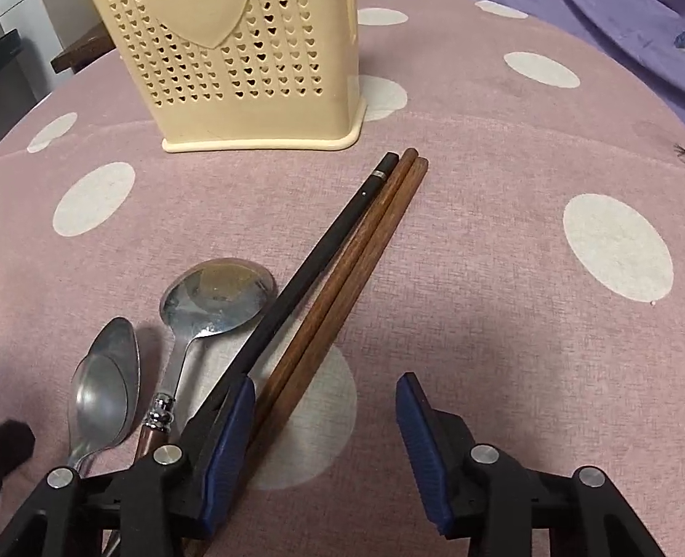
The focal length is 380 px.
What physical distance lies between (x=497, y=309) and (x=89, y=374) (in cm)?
16.6

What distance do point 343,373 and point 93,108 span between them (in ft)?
1.231

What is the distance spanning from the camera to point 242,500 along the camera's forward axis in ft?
0.363

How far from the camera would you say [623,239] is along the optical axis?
0.519ft

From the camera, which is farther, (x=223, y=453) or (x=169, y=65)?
(x=169, y=65)

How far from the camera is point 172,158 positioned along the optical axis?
8.76 inches

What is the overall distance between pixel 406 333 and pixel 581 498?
0.092 m

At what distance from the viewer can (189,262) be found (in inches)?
6.72

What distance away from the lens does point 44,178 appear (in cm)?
24.1

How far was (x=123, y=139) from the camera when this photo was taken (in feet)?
0.820

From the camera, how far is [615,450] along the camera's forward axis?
0.346ft

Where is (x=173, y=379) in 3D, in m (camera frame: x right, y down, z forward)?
(-0.061, 0.036, 0.124)

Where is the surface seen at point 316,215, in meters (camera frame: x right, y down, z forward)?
(-0.012, -0.031, 0.181)

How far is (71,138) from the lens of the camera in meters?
0.274

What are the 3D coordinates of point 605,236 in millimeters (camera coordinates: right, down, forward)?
(136, -22, 160)

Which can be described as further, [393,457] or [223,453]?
[393,457]

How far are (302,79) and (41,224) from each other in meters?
0.206

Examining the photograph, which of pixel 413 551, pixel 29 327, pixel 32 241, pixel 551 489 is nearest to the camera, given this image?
pixel 551 489

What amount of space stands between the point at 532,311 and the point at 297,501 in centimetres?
11.6

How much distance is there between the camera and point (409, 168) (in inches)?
7.31

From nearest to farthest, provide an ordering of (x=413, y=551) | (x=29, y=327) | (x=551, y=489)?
(x=551, y=489) < (x=413, y=551) < (x=29, y=327)

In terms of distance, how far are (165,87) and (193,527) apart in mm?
219
